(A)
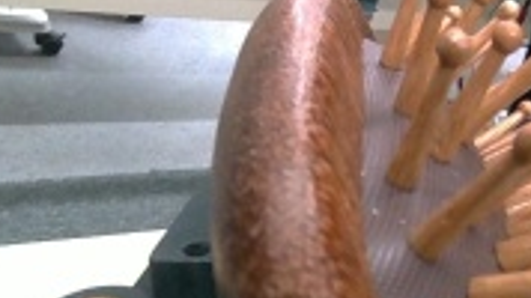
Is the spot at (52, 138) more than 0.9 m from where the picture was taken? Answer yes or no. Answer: yes
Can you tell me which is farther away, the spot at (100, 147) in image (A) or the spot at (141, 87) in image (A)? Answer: The spot at (141, 87) in image (A) is the more distant one.
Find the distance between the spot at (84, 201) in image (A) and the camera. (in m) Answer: I'd estimate 1.34 m.
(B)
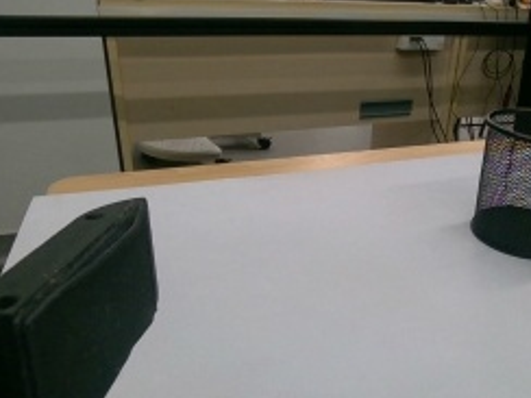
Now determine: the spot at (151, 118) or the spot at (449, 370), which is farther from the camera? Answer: The more distant is the spot at (151, 118).
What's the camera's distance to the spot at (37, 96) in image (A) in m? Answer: 1.62 m, roughly.
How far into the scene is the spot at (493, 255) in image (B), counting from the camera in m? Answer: Roughly 0.35 m.
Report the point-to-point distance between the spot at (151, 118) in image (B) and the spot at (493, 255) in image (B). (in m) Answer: About 1.30 m apart.
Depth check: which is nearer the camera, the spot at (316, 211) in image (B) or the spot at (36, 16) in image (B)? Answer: The spot at (316, 211) in image (B) is in front.
